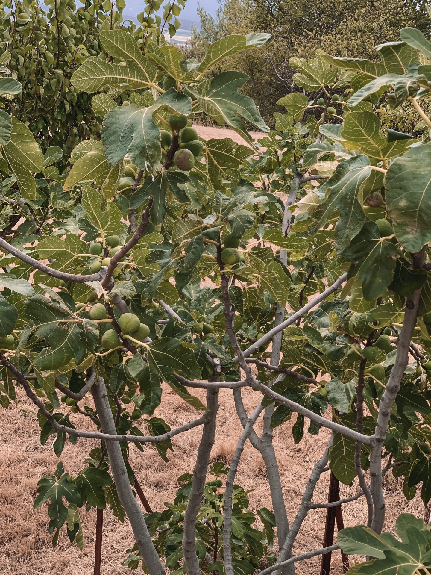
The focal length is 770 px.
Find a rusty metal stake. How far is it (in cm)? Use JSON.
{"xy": [141, 494], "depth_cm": 414.9}
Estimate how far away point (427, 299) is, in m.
2.538
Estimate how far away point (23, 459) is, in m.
5.916
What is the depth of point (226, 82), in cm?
242.6
